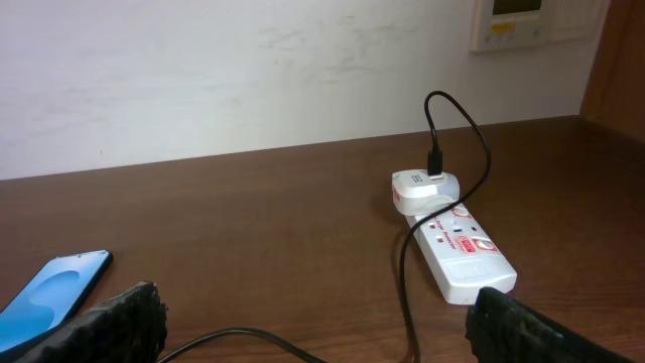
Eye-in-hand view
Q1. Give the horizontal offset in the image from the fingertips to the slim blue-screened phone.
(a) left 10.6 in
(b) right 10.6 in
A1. a

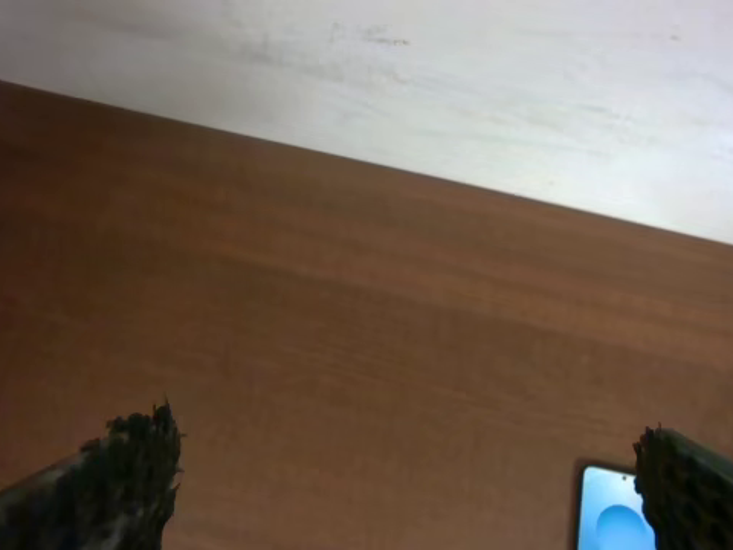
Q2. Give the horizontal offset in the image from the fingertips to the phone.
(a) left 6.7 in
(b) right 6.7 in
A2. b

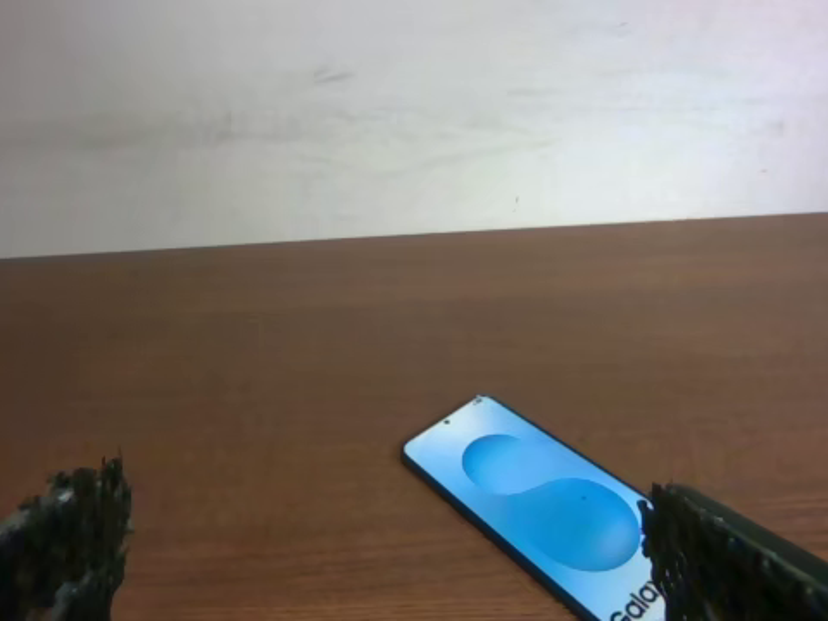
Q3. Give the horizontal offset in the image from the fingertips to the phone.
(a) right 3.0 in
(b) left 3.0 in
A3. a

